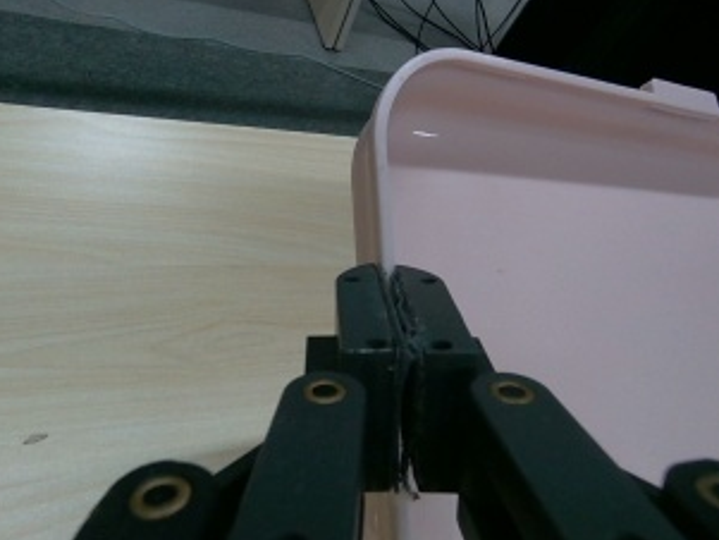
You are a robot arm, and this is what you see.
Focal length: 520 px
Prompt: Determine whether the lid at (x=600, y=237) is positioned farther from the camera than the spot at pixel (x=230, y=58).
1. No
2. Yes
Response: 1.

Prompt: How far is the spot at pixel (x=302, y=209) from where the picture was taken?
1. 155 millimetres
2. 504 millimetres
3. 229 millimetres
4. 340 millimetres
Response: 4.

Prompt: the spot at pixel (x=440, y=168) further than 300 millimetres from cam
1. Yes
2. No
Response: 2.

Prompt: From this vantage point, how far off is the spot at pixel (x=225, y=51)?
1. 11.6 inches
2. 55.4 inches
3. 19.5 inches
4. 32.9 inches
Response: 2.

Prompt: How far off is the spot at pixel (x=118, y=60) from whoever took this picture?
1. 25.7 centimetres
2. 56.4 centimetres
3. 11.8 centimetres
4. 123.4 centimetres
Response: 4.

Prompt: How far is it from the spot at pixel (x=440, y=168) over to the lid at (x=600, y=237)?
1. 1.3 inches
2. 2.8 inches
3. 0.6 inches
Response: 2.

